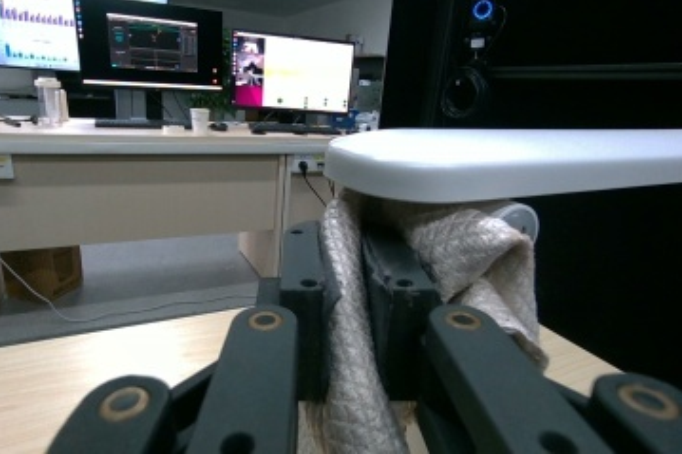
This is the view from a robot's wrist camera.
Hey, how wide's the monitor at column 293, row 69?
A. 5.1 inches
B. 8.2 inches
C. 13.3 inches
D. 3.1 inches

C

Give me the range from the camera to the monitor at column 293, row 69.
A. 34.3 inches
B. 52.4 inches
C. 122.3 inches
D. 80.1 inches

D

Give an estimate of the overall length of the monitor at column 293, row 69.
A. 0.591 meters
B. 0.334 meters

A

